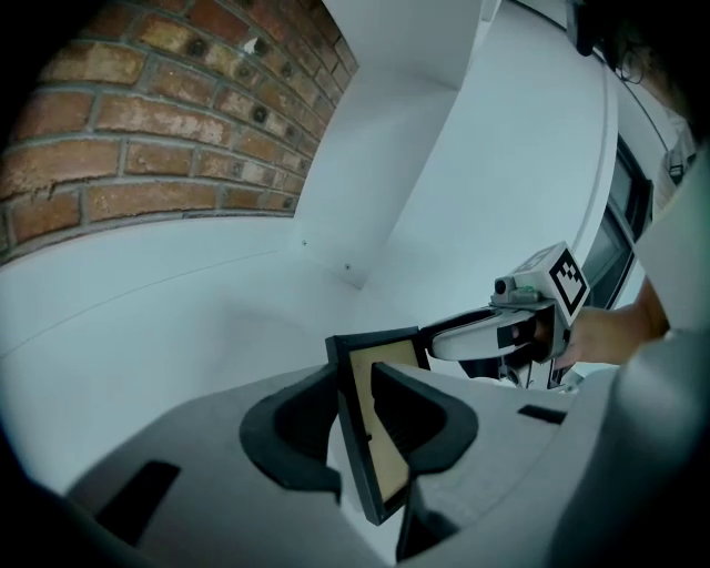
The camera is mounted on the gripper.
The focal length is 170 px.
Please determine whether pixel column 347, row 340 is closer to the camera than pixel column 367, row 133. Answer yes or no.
yes
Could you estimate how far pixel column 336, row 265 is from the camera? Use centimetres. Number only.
41.0
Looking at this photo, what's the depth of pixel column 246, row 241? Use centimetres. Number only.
28.7
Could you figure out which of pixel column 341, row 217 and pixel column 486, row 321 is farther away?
pixel column 341, row 217
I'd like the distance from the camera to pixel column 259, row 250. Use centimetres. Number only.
32.6
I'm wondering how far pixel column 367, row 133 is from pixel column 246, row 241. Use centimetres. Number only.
33.9
